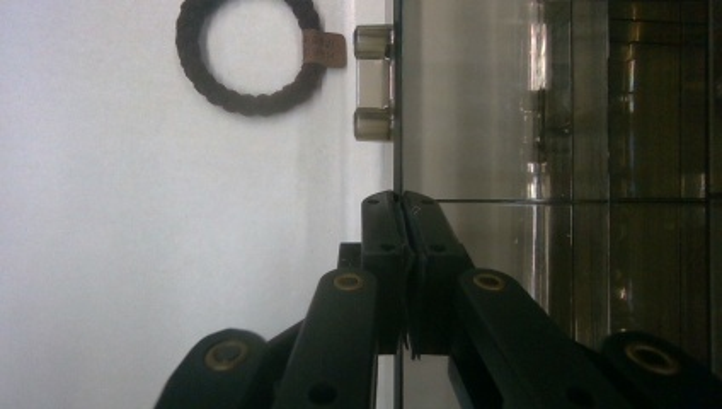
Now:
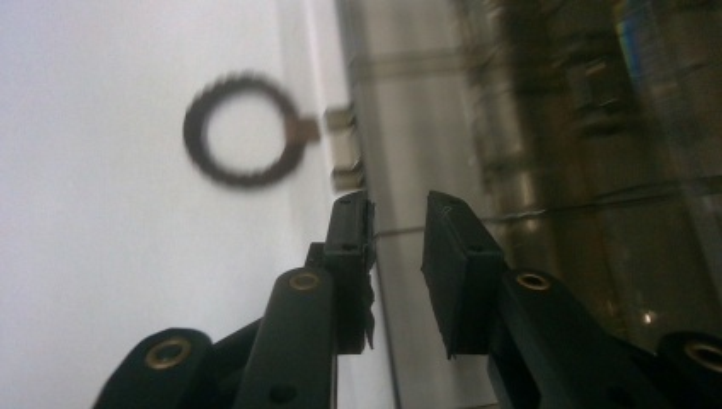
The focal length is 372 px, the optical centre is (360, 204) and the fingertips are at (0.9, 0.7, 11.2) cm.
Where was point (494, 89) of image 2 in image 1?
[576, 30]
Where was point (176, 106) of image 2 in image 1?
out of view
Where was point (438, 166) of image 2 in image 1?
[485, 118]
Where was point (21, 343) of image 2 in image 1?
out of view
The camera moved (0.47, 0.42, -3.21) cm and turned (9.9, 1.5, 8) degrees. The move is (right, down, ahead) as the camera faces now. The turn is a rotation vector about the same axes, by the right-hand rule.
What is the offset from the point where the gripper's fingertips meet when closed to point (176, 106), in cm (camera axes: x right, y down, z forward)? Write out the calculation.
Same point in image 1: out of view, so can't triangulate
Depth by eye ≈ 18.8 cm
Right of the camera = (x − centre x) × depth ÷ focal length = (176 − 360) × 18.8 ÷ 372 = -9.3 cm
Down from the camera = (y − centre y) × depth ÷ focal length = (106 − 204) × 18.8 ÷ 372 = -5.0 cm
From the fingertips = (right, down, depth) − fingertips = (-9.3, -5.0, 18.8) − (0.9, 0.7, 11.2) = (-10.2, -5.7, 7.6) cm
Between the fingers? no
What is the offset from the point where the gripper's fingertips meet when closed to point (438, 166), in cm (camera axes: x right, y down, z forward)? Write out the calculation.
Same point in image 1: (485, 118)
Lens distortion: small
Without the rotation = (485, 118) rotated by (-9.9, -1.5, -8) degrees = (463, 169)
Shift in x = 463 − 438 = 25 px
Pixels from centre = 463 − 360 = 103 px
Depth = (focal length × move right − pixels from centre × move ahead) ÷ shift = (372 × 0.47 − 103 × (-3.21)) ÷ 25 = (174.84 − (-330.63)) ÷ 25 = 505.47 ÷ 25 = 20.2 cm
Right of the camera = (x − centre x) × depth ÷ focal length = (438 − 360) × 20.2 ÷ 372 = 4.2 cm
Down from the camera = (y − centre y) × depth ÷ focal length = (166 − 204) × 20.2 ÷ 372 = -2.1 cm
From the fingertips = (right, down, depth) − fingertips = (4.2, -2.1, 20.2) − (0.9, 0.7, 11.2) = (3.3, -2.8, 9.0) cm
Between the fingers? no
